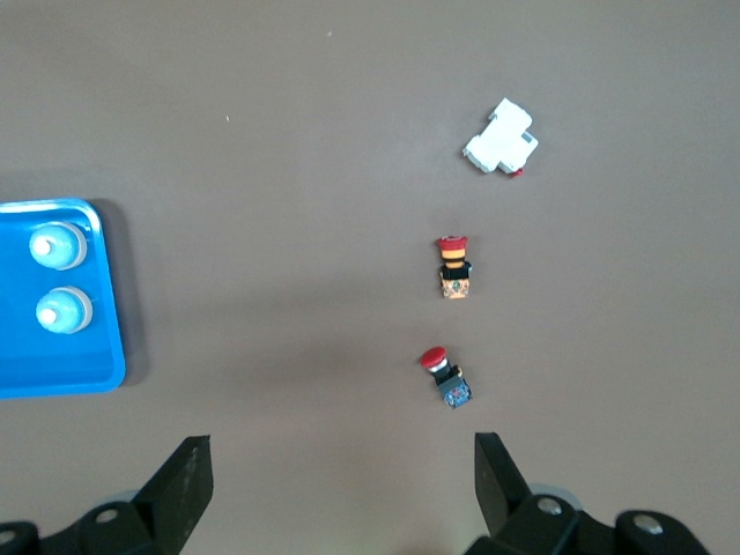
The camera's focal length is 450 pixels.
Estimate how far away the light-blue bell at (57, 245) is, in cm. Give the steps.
Physical size ≈ 6.0 cm
Endpoints: (57, 222), (57, 268)
Apparent size = 268 - 222 = 46 px
Distance from the camera = focal length · physical size / apparent size = 450 · 6.0 / 46 = 58.7 cm
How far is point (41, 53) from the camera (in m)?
0.571
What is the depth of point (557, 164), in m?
0.568
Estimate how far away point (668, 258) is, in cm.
58.1
